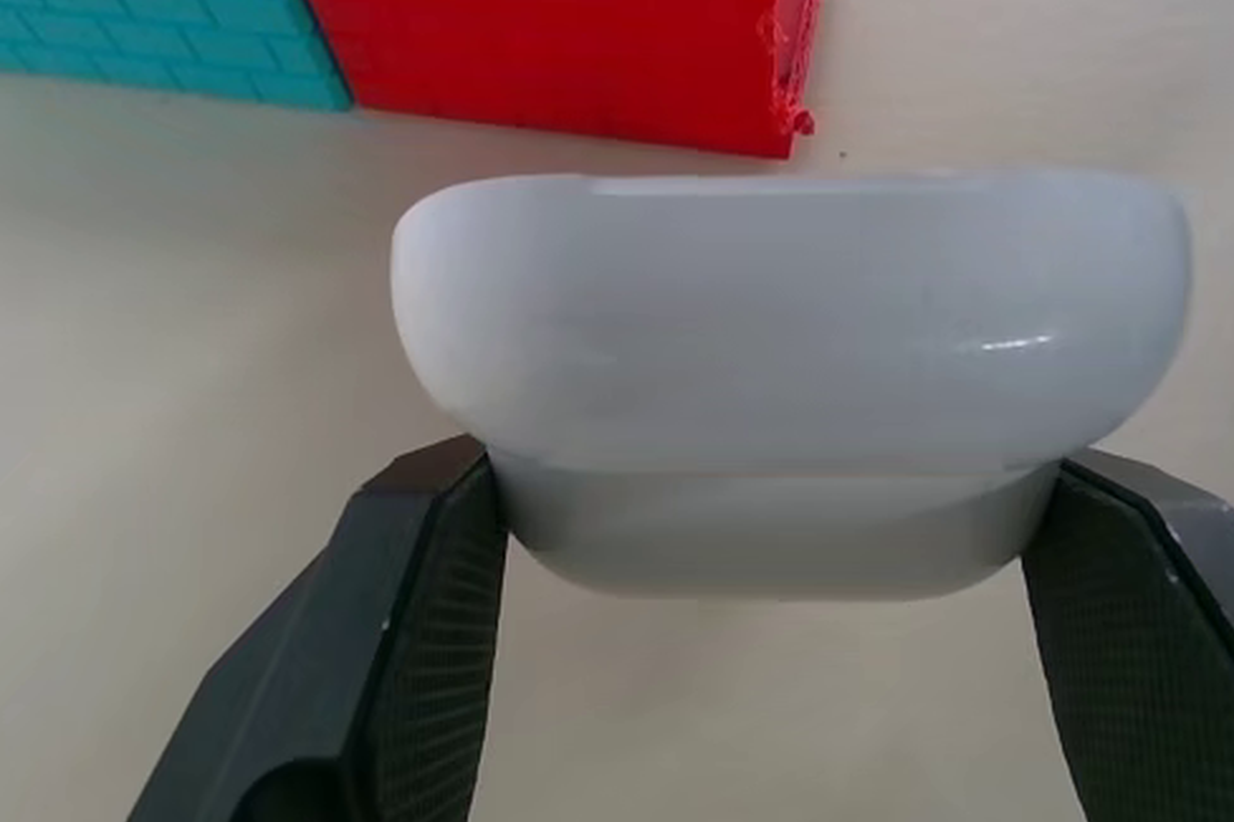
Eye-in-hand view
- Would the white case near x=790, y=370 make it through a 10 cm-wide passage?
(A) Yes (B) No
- A
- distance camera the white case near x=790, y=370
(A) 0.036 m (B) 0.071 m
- B
